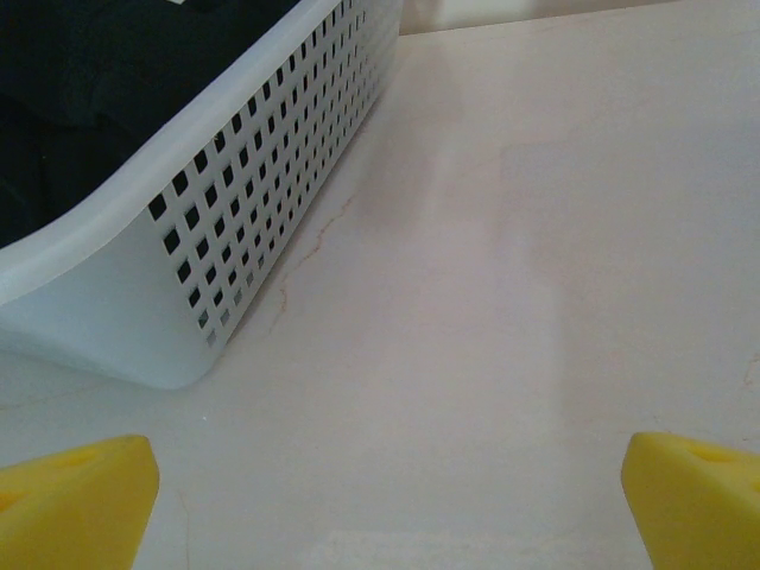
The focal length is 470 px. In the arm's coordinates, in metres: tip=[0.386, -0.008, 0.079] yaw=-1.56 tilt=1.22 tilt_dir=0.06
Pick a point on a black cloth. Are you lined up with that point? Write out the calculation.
Black cloth: pixel (59, 113)
Spot straight below the gripper: (415, 547)
Error right in the image ~ -0.209 m
Error up in the image ~ 0.242 m
Image right, in the arm's axes = (cos(yaw), sin(yaw)) = (cos(-1.56), sin(-1.56)) = (0.011, -1.000)
Image up, in the arm's axes = (-sin(yaw), cos(yaw)) = (1.000, 0.011)
Move = error right * image right + error up * image up = -0.209 * (0.011, -1.000) + 0.242 * (1.000, 0.011) = (0.240, 0.212) m
Target = tip + move = (0.386, -0.008) + (0.240, 0.212) = (0.626, 0.204) m
Length of the move = sqrt(0.240**2 + 0.212**2) = 0.320 m
Lined up (within 0.02 m)? 0.320 >= 0.02, so no
